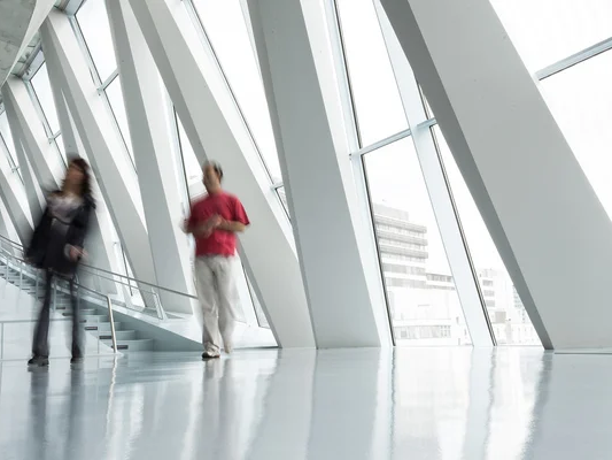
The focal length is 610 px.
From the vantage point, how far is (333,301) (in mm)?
8712

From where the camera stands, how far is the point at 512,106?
19.4 feet

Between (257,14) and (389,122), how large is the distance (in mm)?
2789

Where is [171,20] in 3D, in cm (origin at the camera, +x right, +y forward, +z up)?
(-278, 1251, 434)

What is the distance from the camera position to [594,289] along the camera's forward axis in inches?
219

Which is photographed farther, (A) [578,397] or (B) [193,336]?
(B) [193,336]

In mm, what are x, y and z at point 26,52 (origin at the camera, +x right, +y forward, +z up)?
(-11239, 24207, 7145)

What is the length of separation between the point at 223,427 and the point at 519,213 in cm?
464

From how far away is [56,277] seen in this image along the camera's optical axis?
19.9 ft

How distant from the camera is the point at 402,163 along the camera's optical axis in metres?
10.1

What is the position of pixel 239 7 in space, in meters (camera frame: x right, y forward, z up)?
(-1.40, 12.70, 4.66)

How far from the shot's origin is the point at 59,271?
6.08 meters

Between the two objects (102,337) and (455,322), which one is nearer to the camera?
(455,322)

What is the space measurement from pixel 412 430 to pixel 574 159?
4.68m

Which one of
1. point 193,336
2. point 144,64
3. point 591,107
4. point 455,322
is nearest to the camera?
point 591,107

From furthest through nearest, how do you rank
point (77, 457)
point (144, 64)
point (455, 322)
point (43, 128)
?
point (43, 128), point (144, 64), point (455, 322), point (77, 457)

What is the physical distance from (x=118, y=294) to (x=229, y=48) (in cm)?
1230

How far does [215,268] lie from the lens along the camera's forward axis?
6.46 metres

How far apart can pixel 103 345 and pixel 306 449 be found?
895cm

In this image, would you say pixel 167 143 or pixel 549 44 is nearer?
pixel 549 44

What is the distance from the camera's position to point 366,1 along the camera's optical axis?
390 inches

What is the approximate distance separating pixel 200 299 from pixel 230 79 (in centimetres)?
826

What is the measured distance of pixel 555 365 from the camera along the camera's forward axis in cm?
400
